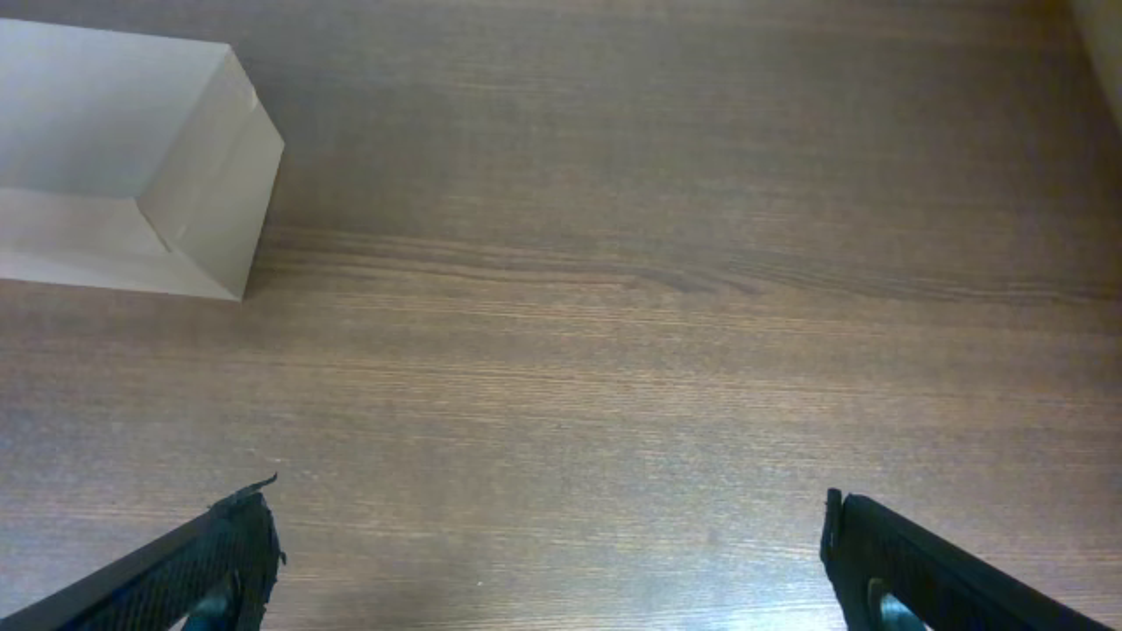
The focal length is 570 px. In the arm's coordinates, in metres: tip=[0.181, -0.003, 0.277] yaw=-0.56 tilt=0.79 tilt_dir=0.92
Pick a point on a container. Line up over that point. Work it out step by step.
Container: pixel (128, 162)
Spot straight below the gripper: (516, 525)
Error right in the picture ≈ -0.210 m
Error up in the picture ≈ 0.174 m
Picture right, in the arm's axes = (cos(yaw), sin(yaw)) = (cos(-0.56), sin(-0.56)) = (0.847, -0.531)
Picture up, in the arm's axes = (-sin(yaw), cos(yaw)) = (0.531, 0.847)
Move = error right × picture right + error up × picture up = -0.210 × (0.847, -0.531) + 0.174 × (0.531, 0.847) = (-0.085, 0.259) m
New position = tip + move = (0.181, -0.003) + (-0.085, 0.259) = (0.096, 0.256) m
Distance to move = √((-0.085)² + 0.259²) = 0.273 m
Lined up to begin with (within 0.02 m)? 0.273 ≥ 0.02, so no
